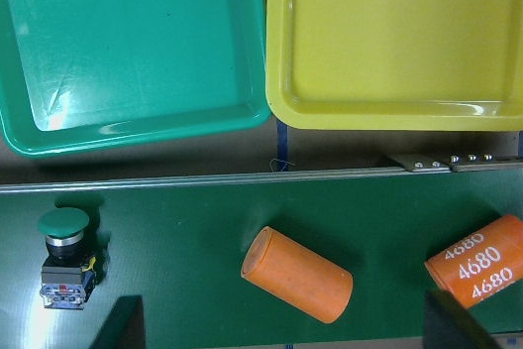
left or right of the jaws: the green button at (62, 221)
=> left
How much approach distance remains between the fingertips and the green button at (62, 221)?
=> 21.3 centimeters
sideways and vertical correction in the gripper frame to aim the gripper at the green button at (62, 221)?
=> 16.3 centimeters to the left / 3.5 centimeters down
